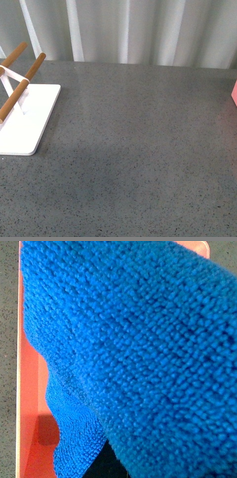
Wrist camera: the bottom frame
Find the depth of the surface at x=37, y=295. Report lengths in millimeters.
I'd say 69 millimeters.
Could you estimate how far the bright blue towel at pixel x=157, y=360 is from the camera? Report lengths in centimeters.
It's 6.0 centimeters away.
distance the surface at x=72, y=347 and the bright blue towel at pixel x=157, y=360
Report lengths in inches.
Around 1.2 inches, point to point.
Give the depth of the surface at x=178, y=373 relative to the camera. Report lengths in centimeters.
Around 5.9 centimeters.
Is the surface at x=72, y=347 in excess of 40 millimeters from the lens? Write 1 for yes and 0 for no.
1
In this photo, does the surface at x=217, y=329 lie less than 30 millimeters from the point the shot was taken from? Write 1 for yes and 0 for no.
0
